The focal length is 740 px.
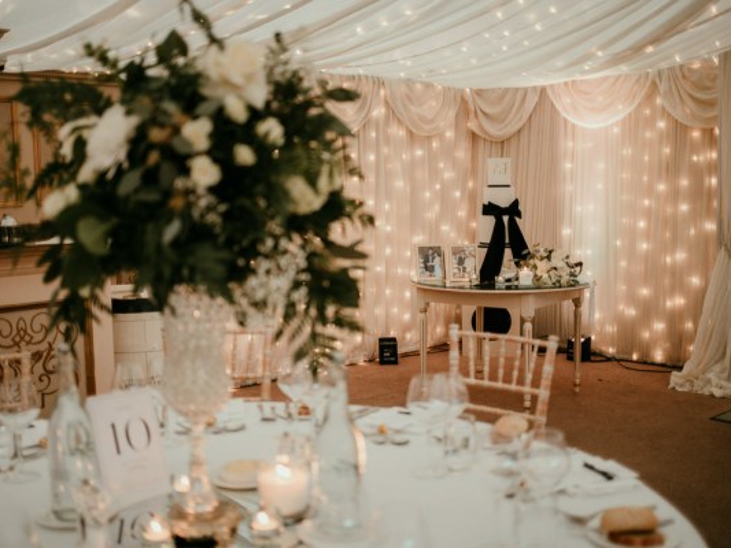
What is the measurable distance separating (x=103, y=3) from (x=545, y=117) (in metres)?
4.22

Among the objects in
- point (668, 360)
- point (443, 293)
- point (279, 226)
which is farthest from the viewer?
point (668, 360)

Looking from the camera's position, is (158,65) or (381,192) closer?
(158,65)

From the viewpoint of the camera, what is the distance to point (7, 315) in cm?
399

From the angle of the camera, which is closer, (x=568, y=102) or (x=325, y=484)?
(x=325, y=484)

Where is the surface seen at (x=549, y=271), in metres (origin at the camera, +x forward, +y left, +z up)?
(5.28, -1.31, 0.01)

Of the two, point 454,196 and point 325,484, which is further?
point 454,196

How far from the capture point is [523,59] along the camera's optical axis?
5.53 meters

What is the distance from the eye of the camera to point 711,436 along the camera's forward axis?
441 centimetres

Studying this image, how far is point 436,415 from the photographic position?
74.9 inches

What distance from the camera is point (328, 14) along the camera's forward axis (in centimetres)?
448

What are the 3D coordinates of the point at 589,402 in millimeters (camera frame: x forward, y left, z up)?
(5165, -1561, -895)

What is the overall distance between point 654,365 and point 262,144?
5726mm

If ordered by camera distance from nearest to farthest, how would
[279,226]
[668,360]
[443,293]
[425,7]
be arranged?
[279,226], [425,7], [443,293], [668,360]

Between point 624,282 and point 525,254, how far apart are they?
1437mm

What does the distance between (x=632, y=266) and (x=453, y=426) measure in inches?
202

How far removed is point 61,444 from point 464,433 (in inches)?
36.7

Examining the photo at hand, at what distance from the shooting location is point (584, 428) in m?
4.57

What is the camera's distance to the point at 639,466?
394 cm

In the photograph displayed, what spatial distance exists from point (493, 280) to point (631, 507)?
404 cm

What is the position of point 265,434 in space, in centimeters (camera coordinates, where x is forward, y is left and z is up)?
(214, 29, -46)

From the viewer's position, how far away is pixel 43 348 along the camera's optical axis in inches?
164

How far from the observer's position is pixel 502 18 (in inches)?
180
